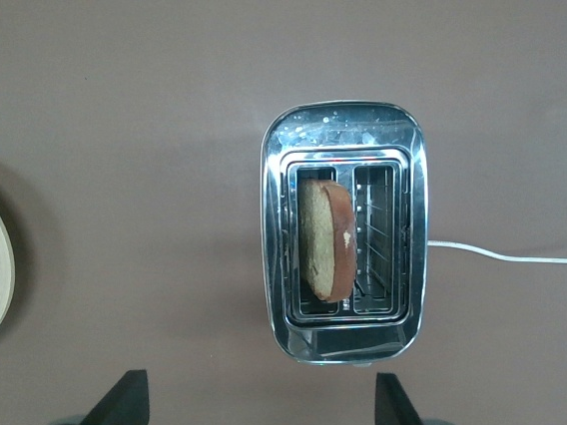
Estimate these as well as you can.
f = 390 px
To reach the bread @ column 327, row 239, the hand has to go right.
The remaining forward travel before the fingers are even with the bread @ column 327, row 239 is 161 mm.
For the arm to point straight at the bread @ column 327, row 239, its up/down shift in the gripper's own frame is 42 mm up.
